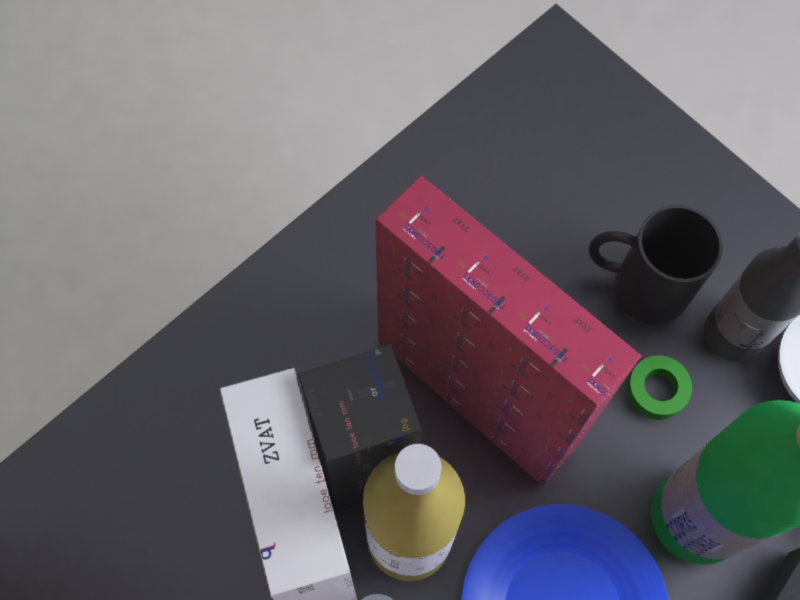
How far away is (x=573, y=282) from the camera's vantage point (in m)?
1.07

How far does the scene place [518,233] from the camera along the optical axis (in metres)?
1.09

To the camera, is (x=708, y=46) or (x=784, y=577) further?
(x=708, y=46)

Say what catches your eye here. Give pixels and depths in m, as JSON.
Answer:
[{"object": "bottle", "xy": [412, 512], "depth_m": 0.757}]

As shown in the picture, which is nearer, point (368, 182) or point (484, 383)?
point (484, 383)

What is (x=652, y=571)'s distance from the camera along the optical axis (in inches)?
37.57

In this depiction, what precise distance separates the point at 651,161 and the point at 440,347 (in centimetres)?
36.1

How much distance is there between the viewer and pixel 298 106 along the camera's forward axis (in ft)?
6.86

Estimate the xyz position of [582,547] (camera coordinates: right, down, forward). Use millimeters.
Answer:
(164, 222, 973)

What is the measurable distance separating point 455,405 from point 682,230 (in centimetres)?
26.9

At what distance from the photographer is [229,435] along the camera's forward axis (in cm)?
101.3

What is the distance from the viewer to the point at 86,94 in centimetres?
209.7

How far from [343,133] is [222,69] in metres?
0.28

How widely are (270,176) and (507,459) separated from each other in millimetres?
1150

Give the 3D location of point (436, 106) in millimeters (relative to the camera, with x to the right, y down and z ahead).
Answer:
(38, -204, 1142)

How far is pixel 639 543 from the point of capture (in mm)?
961

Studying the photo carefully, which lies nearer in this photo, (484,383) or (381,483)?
(381,483)

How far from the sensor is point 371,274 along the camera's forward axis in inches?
42.24
